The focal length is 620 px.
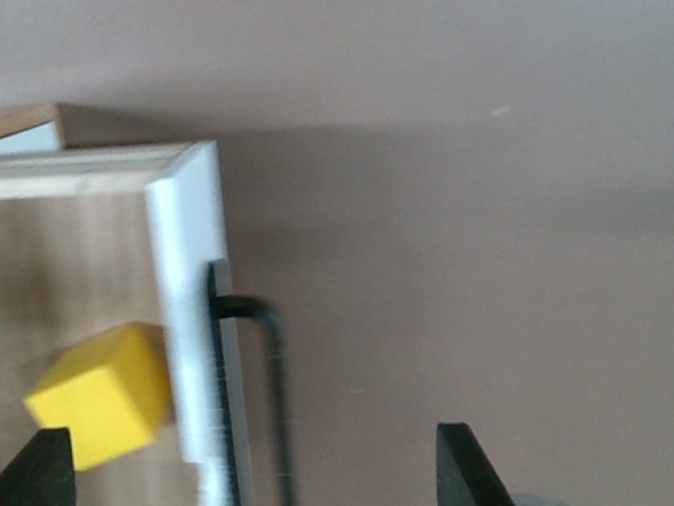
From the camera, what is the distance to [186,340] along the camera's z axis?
10.92 inches

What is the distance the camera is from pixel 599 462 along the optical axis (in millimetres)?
508

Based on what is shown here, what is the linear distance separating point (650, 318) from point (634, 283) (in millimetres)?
31

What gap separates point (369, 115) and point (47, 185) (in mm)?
226

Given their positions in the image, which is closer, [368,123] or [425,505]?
[368,123]

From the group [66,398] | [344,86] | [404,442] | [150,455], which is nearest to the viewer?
[66,398]

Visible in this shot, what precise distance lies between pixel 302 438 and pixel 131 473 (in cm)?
17.9

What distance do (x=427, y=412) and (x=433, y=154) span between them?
20.8cm

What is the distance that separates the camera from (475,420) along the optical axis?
0.50m

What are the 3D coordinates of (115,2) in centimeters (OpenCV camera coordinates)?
(-15.0, -17.1, 40.0)

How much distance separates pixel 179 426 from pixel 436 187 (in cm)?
23.0

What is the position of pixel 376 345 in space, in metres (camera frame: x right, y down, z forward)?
(0.029, 0.070, 0.485)

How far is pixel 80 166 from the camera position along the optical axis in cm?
28.4

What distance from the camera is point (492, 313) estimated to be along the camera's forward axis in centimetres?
46.8

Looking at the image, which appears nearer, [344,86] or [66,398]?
[66,398]

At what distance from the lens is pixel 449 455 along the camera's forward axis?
14.1 centimetres

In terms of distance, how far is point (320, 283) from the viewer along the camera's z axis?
1.536ft

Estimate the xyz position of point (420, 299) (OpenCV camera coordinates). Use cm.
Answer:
(6.1, 3.4, 46.8)

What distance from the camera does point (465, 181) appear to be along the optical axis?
0.43m

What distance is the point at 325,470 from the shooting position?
531mm

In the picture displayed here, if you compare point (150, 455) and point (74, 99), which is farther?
point (74, 99)

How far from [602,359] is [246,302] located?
0.987 feet

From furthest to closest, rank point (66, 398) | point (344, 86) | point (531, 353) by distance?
point (531, 353)
point (344, 86)
point (66, 398)
